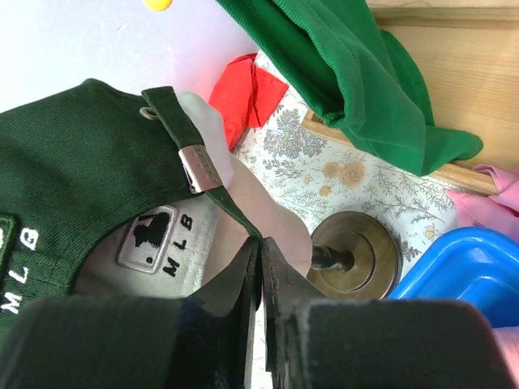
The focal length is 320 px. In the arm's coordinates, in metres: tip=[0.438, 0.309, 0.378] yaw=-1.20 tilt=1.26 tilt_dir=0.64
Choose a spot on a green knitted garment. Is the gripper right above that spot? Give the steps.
Green knitted garment: pixel (355, 76)
Where the gripper would land: (408, 267)
Error right in the image: about 0.032 m (as if seen from straight overhead; perspective puts the point's pixel left of the landing spot)
Error up in the image: about 0.108 m
Image right, in the arm's axes = (cos(yaw), sin(yaw)) = (cos(-1.20), sin(-1.20)) = (0.362, -0.932)
Image up, in the arm's axes = (-sin(yaw), cos(yaw)) = (0.932, 0.362)
Move = error right * image right + error up * image up = 0.032 * (0.362, -0.932) + 0.108 * (0.932, 0.362) = (0.112, 0.009) m
Goal = tip + move = (0.438, 0.309) + (0.112, 0.009) = (0.550, 0.318) m
Distance to move = sqrt(0.112^2 + 0.009^2) = 0.112 m
Lined up (within 0.02 m)? 0.112 >= 0.02, so no
